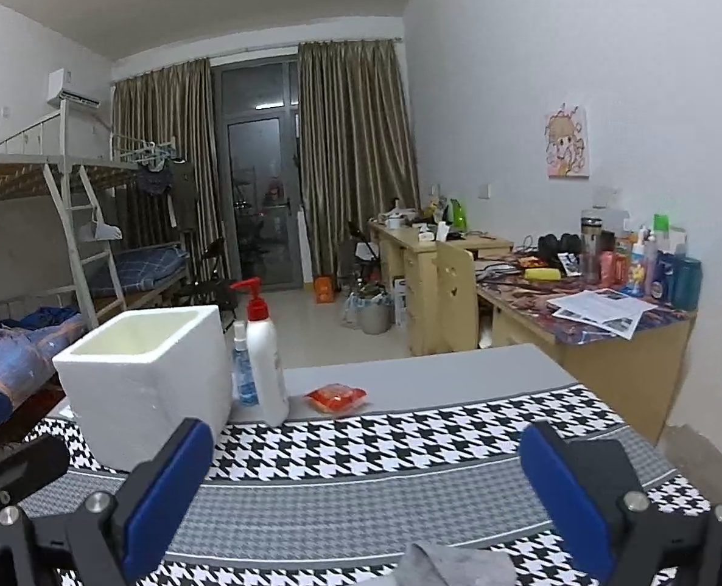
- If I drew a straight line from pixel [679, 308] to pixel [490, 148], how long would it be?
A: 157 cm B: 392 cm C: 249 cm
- A
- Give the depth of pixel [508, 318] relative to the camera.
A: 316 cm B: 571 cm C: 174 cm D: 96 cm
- D
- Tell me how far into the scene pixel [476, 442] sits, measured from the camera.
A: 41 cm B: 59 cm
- A
